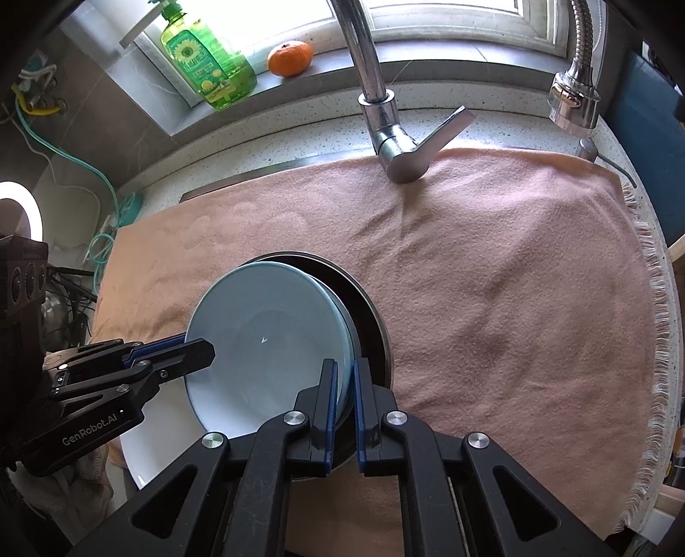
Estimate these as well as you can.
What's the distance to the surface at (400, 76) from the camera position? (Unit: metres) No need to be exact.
0.28
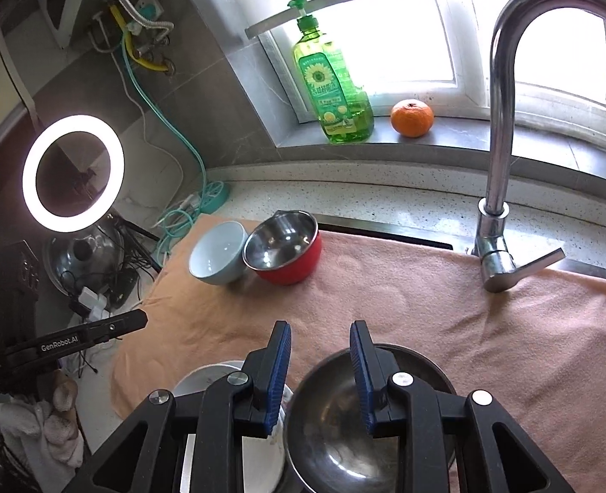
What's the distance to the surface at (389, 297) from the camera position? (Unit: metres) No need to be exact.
0.30
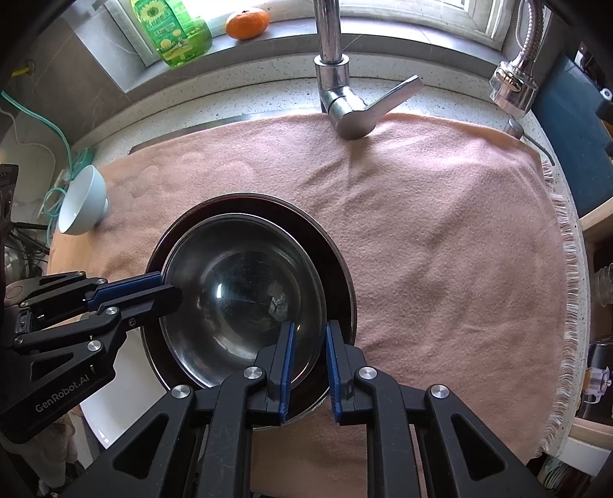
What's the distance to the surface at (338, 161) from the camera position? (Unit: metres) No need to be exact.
0.21
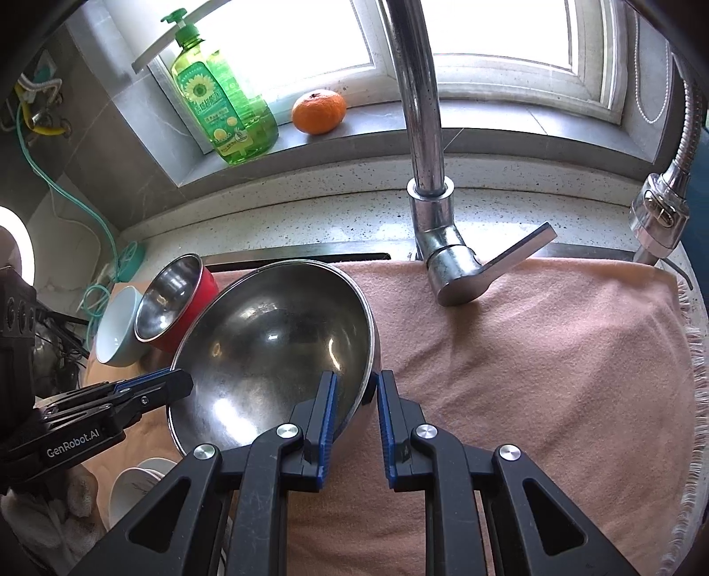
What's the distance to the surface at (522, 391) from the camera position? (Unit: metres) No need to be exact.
0.16
